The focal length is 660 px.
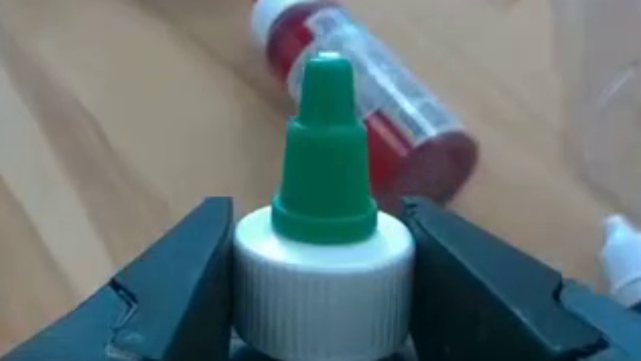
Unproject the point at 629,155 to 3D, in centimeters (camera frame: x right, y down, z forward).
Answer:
(9.2, -0.8, 20.5)

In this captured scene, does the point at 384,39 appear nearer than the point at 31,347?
No

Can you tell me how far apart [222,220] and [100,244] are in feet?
0.52

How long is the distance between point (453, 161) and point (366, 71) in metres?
0.04

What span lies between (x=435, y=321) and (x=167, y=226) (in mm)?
156

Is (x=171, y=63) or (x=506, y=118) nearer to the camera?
(x=506, y=118)

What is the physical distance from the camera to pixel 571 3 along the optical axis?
0.24 meters

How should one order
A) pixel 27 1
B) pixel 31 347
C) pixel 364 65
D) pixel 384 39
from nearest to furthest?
1. pixel 31 347
2. pixel 364 65
3. pixel 384 39
4. pixel 27 1

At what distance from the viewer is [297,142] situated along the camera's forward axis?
0.303 ft

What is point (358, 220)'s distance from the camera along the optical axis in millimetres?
93

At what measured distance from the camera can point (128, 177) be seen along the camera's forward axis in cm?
24.8

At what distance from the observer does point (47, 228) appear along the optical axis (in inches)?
9.68

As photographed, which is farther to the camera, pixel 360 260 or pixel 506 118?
pixel 506 118

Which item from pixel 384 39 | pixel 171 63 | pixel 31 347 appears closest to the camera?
pixel 31 347

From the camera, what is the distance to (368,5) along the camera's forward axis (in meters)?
0.26

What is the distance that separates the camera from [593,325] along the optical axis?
0.226 feet

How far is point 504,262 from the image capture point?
8.4 centimetres

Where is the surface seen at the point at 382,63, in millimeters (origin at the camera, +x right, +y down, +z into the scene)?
(19, -36, 205)

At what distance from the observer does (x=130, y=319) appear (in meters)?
0.07

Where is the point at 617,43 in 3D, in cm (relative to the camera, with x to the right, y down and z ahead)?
(9.9, -4.6, 22.5)

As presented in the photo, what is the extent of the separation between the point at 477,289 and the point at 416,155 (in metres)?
0.11

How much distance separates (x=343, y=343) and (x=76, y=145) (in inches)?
8.07

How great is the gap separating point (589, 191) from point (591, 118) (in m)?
0.03
